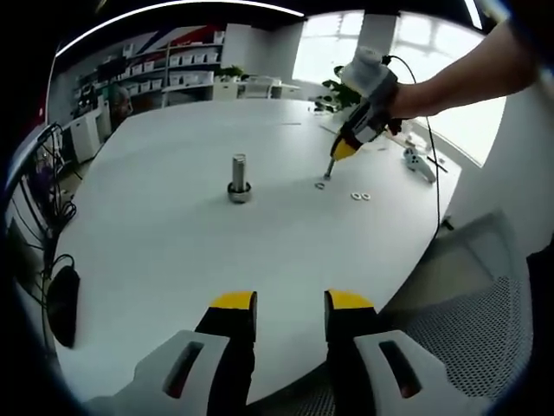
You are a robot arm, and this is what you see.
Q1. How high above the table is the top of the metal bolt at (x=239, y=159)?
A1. Approx. 6.8cm

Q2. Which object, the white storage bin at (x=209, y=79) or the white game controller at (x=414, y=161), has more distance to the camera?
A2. The white storage bin

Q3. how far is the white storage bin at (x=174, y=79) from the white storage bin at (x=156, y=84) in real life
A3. Approx. 54.4cm

